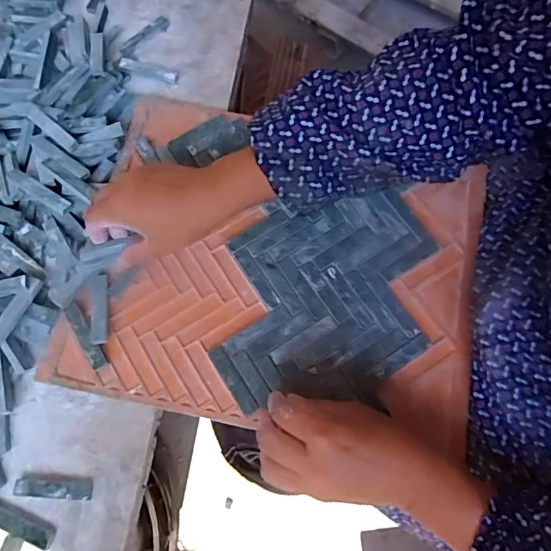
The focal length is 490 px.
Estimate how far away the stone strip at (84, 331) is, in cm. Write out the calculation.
Opposite edges: (69, 305), (101, 367)
Physical size ≈ 5.9 cm
Apparent size = sqrt((101 - 69)^2 + (367 - 305)^2) = 70 px
Distance from the camera = focal length * physical size / apparent size = 490 * 5.9 / 70 = 41.3 cm
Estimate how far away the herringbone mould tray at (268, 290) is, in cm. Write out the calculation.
Opposite edges: (53, 329), (466, 422)
Physical size ≈ 38.7 cm
Apparent size = sqrt((466 - 53)^2 + (422 - 329)^2) = 423 px
Distance from the camera = focal length * physical size / apparent size = 490 * 38.7 / 423 = 44.8 cm
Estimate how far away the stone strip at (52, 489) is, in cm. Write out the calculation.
Opposite edges: (14, 485), (92, 490)
Physical size ≈ 6.1 cm
Apparent size = sqrt((92 - 14)^2 + (490 - 485)^2) = 78 px
Distance from the camera = focal length * physical size / apparent size = 490 * 6.1 / 78 = 38.3 cm
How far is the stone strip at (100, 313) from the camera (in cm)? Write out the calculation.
Opposite edges: (99, 274), (99, 344)
Physical size ≈ 6.1 cm
Apparent size = 344 - 274 = 70 px
Distance from the camera = focal length * physical size / apparent size = 490 * 6.1 / 70 = 42.7 cm
